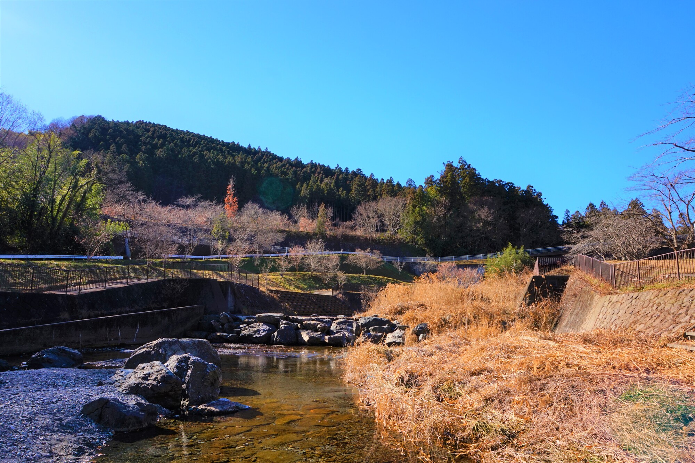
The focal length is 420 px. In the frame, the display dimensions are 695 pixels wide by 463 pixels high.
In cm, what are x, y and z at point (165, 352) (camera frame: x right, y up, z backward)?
(-453, -301, -1059)

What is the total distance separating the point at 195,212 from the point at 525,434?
52798 millimetres

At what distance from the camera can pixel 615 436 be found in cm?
461

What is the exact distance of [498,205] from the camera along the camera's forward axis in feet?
223

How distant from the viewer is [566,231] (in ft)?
170

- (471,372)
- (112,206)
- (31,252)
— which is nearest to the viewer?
(471,372)

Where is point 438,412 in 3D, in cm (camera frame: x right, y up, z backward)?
(137, -271, -636)

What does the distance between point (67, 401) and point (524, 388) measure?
733cm

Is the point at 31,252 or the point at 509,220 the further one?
the point at 509,220

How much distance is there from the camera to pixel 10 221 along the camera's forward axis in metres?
28.1

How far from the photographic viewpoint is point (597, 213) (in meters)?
31.7

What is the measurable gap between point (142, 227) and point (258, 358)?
32.8 meters

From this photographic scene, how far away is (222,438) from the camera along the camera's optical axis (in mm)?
6301

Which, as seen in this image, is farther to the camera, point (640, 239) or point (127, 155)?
point (127, 155)

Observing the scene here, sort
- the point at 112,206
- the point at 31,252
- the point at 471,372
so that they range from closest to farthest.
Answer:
1. the point at 471,372
2. the point at 31,252
3. the point at 112,206

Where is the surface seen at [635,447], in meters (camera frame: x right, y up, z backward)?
(2.95, -2.21, -4.35)

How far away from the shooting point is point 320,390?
32.2ft

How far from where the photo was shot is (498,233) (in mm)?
65688

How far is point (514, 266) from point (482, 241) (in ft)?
134

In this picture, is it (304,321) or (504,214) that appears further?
(504,214)

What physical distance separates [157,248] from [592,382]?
38.2 m

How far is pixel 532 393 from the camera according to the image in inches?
232

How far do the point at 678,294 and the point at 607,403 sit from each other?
6.60 meters
